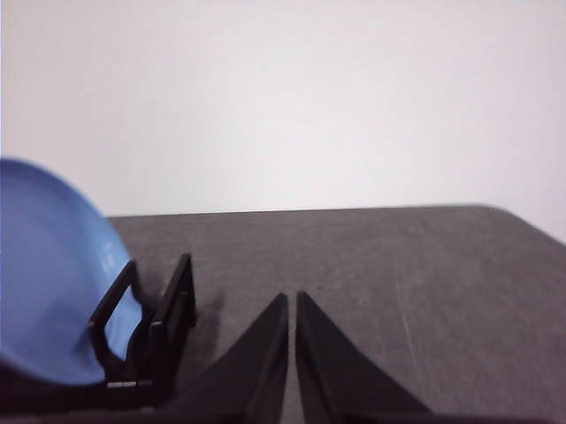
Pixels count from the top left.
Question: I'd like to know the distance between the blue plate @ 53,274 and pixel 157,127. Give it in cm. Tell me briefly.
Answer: Estimated: 38.9cm.

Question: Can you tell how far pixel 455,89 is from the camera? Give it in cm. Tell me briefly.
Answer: Somewhere near 68.9cm.

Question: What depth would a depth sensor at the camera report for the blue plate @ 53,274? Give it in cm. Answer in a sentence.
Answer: The camera is 34.6cm from the blue plate @ 53,274.

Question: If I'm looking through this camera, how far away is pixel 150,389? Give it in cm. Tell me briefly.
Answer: Estimated at 31.1cm.

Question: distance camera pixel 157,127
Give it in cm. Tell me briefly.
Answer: Looks like 68.2cm.

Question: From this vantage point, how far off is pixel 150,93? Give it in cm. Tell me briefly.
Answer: Estimated at 65.9cm.

